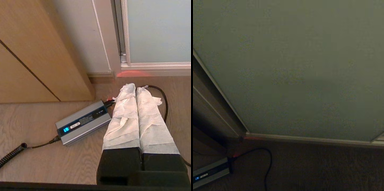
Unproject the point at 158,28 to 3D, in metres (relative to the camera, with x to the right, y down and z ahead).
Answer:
(0.219, -0.232, 0.580)

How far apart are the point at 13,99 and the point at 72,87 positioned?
0.314 m

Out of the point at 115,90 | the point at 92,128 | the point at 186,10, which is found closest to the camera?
the point at 186,10

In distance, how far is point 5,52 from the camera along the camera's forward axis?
0.526m

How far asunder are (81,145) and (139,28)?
0.518 m

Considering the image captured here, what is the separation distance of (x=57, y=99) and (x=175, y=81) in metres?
0.554

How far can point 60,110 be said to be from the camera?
83.8 cm

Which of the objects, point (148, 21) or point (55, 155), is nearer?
point (148, 21)

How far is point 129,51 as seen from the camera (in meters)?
0.701

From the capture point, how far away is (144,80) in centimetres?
81.3

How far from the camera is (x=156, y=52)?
0.689 metres

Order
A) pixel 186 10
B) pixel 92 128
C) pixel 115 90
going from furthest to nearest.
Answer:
1. pixel 115 90
2. pixel 92 128
3. pixel 186 10

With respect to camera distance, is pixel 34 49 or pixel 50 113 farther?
pixel 50 113

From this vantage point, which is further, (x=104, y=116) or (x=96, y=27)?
(x=104, y=116)

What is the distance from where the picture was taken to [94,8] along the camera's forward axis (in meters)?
0.513

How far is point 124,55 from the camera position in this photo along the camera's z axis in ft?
2.584

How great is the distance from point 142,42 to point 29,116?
0.614 meters

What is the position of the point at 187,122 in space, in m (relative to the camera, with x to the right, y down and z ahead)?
(0.391, 0.113, 0.686)

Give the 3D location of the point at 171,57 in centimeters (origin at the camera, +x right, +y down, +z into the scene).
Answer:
(32.5, -16.5, 70.6)

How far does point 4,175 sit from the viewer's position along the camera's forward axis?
2.532 feet

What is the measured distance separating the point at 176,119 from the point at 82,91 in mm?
418

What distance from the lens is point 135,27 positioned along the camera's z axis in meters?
0.589

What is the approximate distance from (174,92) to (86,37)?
457 mm
